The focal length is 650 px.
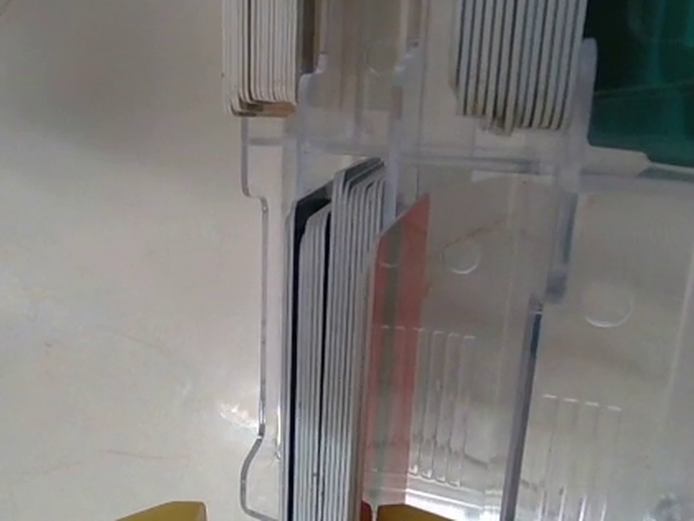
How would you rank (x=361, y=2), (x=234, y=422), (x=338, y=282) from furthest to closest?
(x=234, y=422)
(x=361, y=2)
(x=338, y=282)

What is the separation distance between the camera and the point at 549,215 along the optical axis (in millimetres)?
159

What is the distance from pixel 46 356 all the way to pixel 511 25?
0.720ft

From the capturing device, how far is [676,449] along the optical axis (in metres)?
0.158

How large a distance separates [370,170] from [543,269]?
80mm

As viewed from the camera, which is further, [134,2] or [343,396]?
[134,2]

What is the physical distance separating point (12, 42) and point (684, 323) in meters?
0.217

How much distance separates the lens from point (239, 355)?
0.655ft

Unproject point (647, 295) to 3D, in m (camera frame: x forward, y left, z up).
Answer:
(0.155, -0.068, -0.008)

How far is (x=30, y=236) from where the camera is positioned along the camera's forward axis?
22.4 centimetres

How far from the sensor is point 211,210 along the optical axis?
0.195 metres

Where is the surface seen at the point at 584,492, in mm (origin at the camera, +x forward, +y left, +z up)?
(168, -60, -59)

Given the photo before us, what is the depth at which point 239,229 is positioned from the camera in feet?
0.630

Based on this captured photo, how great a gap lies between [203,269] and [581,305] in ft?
0.354

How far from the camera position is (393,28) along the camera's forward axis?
0.158 metres

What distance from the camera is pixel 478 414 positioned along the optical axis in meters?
0.174

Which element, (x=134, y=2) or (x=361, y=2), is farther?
(x=134, y=2)
